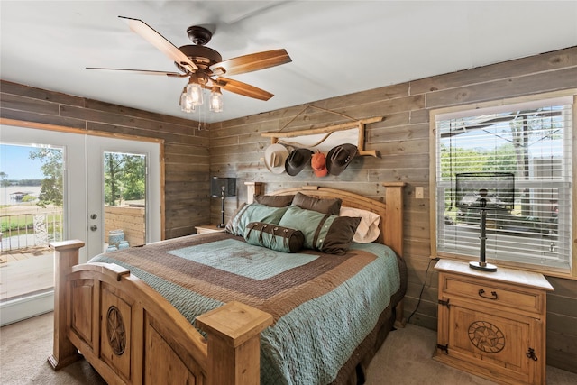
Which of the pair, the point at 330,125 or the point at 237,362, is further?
the point at 330,125

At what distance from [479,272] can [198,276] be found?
6.51 feet

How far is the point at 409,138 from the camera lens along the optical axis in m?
2.63

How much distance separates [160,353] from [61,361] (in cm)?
139

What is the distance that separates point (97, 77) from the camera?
8.34 feet

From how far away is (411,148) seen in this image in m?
2.62

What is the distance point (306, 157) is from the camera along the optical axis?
3213mm

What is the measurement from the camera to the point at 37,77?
2.54 m

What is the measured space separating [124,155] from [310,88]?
8.33 feet

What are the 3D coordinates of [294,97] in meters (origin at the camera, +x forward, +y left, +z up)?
(3.15, -0.07, 1.10)

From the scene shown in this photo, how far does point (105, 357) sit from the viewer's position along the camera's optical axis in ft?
5.61

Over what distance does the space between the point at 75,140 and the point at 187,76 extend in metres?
2.18

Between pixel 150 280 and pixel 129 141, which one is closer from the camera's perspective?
pixel 150 280

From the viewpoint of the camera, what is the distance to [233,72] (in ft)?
5.74

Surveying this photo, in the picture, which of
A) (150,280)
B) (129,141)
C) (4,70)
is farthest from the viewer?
(129,141)

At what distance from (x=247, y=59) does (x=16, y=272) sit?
324 cm

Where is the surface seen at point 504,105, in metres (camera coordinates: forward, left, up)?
(2.20, -1.75, 0.71)

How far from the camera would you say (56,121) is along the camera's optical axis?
9.72 feet

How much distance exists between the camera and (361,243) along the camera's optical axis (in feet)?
8.58

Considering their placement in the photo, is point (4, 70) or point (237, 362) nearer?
point (237, 362)

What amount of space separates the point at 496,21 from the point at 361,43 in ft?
2.66

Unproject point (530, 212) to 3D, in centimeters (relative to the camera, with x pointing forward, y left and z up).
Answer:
(213, -189, -16)

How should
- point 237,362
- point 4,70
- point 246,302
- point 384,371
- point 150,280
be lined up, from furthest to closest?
1. point 4,70
2. point 384,371
3. point 150,280
4. point 246,302
5. point 237,362
